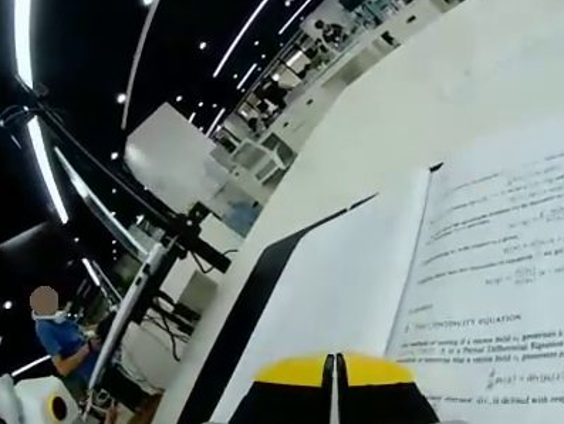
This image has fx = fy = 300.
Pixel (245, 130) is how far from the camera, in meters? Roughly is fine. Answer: Around 5.2 m.
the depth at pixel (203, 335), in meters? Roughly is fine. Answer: I'd say 0.4 m.
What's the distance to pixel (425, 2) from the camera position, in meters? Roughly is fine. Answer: Pixel (425, 2) sits about 1.5 m away.
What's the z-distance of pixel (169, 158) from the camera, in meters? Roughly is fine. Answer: About 4.4 m from the camera.
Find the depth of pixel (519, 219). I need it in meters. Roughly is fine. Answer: It's roughly 0.1 m from the lens.
